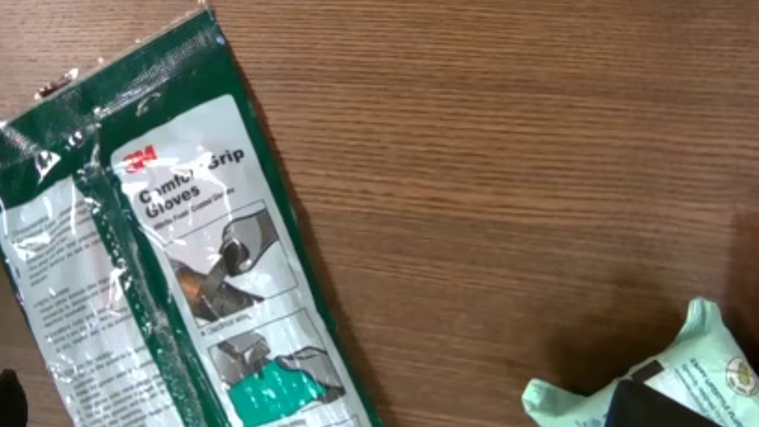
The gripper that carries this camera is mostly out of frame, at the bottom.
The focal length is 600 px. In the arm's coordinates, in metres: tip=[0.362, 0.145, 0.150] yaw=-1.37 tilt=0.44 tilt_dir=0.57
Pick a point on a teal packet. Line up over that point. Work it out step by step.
Teal packet: pixel (128, 181)
Going straight down, the gripper lands at: (382, 264)
Offset right in the image: about -0.114 m
Offset up in the image: about 0.035 m
Image right, in the arm's axes = (cos(yaw), sin(yaw)) = (cos(-1.37), sin(-1.37)) = (0.199, -0.980)
Image up, in the arm's axes = (-sin(yaw), cos(yaw)) = (0.980, 0.199)
Move = offset right * image right + offset up * image up = -0.114 * (0.199, -0.980) + 0.035 * (0.980, 0.199) = (0.012, 0.119) m
Target = tip + move = (0.362, 0.145) + (0.012, 0.119) = (0.374, 0.264) m
Length of the move = sqrt(0.012^2 + 0.119^2) = 0.120 m
Lined up before moving (within 0.02 m)? 0.120 >= 0.02, so no
